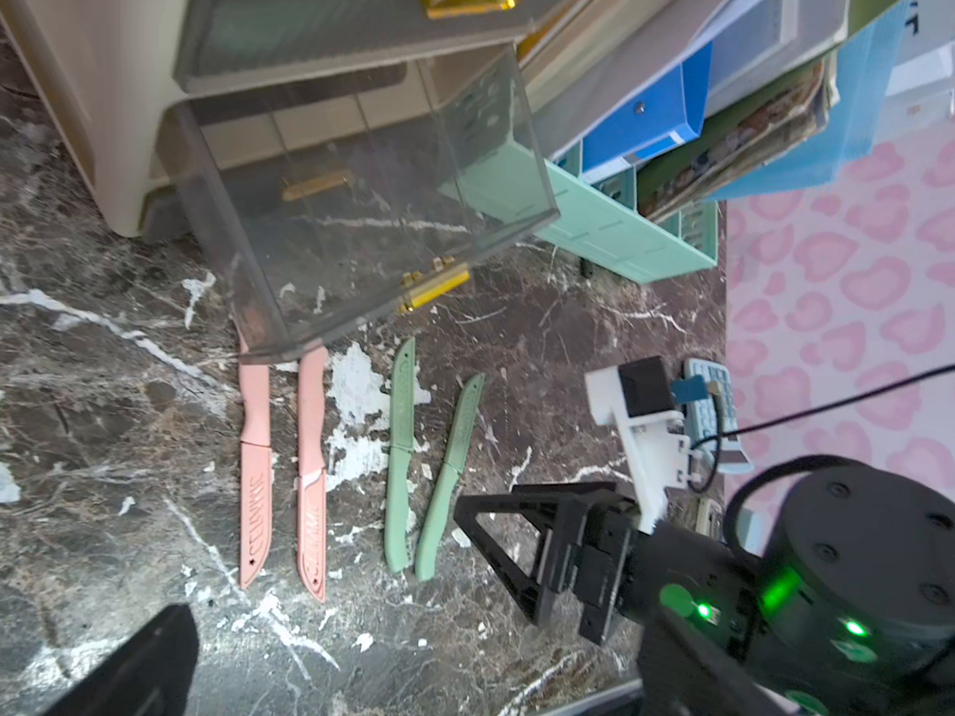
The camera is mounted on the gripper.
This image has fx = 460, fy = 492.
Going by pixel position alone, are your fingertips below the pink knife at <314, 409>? yes
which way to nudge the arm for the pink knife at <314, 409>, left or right left
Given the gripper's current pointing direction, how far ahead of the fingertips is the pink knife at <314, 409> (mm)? 216 millimeters
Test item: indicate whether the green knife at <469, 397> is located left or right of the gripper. right
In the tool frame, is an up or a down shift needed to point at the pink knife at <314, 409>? down
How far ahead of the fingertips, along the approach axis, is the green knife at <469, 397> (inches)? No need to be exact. 11 inches
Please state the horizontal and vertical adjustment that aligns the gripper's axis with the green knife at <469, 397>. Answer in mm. right: 48 millimeters, down: 117 millimeters
